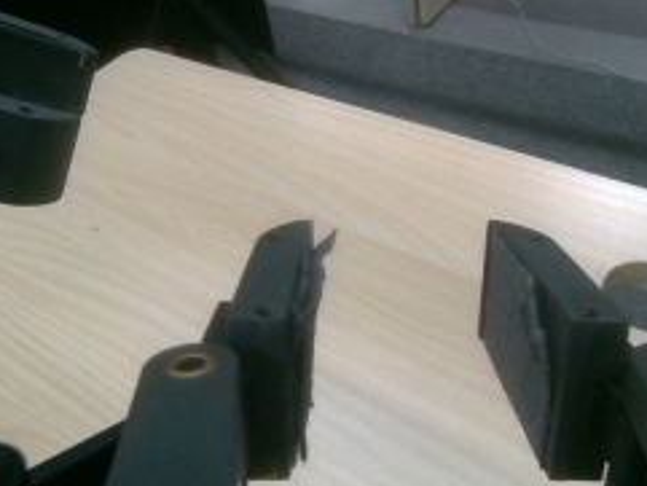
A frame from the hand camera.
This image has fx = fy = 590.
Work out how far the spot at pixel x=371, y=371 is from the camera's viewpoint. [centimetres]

Approximately 32.6cm

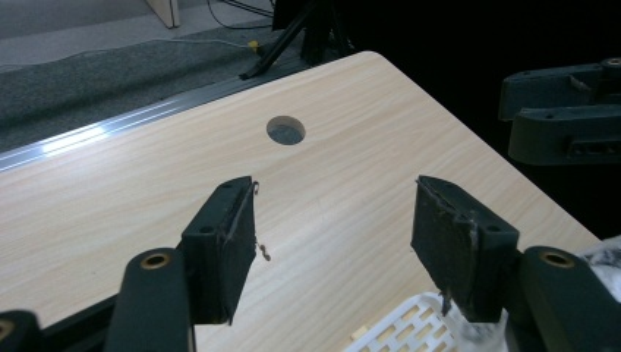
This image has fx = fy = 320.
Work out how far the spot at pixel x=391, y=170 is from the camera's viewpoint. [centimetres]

Approximately 39.6cm

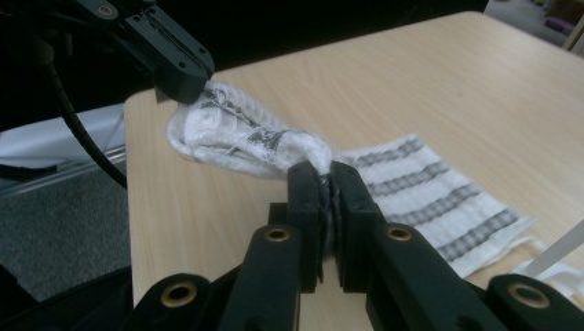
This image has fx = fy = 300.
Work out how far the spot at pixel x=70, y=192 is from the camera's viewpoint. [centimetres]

Approximately 109.4cm

